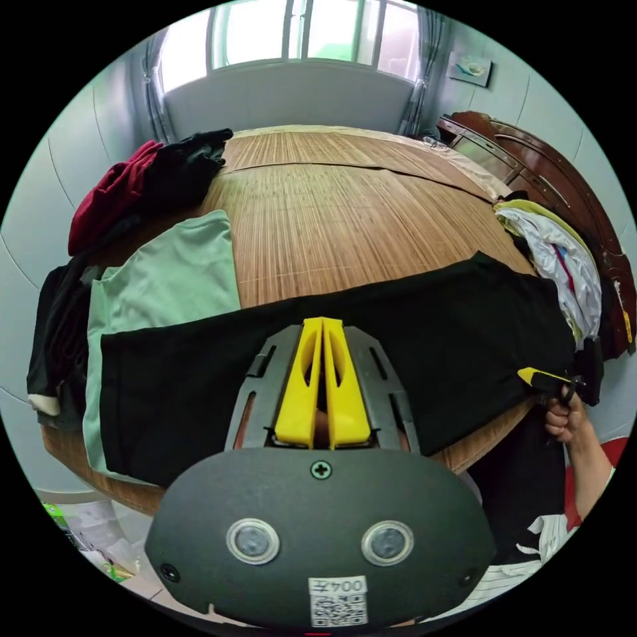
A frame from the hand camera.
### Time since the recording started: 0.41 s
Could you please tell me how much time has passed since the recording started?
It has been 0.41 s since the recording started.

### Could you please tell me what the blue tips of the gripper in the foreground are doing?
The tips are yellow, and they're closed together.

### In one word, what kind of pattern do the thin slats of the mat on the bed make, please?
Stripes

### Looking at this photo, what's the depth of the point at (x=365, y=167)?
Around 52.6cm

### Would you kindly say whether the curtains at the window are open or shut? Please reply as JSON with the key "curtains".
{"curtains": "open"}

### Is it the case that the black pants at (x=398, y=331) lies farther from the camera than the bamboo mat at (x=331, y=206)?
No

